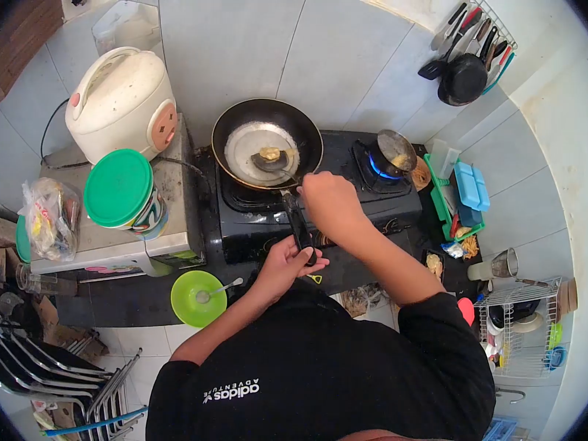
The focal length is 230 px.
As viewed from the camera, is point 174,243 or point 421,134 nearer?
point 174,243

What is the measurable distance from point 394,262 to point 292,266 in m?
0.17

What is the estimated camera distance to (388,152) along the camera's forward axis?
0.69 metres

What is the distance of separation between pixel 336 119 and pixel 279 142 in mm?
283

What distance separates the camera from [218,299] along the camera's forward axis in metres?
0.58

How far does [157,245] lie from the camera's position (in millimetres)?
359

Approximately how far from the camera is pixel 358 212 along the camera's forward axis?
32.0 cm

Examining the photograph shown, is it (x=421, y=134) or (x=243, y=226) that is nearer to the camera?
(x=243, y=226)

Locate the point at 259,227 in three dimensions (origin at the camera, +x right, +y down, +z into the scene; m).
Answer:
(-0.088, 0.019, 0.576)

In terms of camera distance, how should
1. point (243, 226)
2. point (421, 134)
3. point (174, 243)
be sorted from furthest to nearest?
point (421, 134) → point (243, 226) → point (174, 243)

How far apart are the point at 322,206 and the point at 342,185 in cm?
4.7

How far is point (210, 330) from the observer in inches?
13.99

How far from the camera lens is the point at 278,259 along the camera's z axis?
0.39 m

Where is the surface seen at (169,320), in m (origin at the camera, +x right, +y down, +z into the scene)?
(-0.361, 0.292, 0.540)

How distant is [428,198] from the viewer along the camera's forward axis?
942 mm

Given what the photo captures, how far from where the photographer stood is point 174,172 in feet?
1.33

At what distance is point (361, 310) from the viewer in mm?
1451

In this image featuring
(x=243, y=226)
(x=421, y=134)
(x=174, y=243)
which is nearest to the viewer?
(x=174, y=243)

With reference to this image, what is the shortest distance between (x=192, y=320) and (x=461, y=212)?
112.4cm

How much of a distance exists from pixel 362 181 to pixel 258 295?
509 mm

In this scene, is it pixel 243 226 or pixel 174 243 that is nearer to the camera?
pixel 174 243

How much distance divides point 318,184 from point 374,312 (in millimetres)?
1428

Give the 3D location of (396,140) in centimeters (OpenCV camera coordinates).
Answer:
(35.5, -27.8, 69.4)
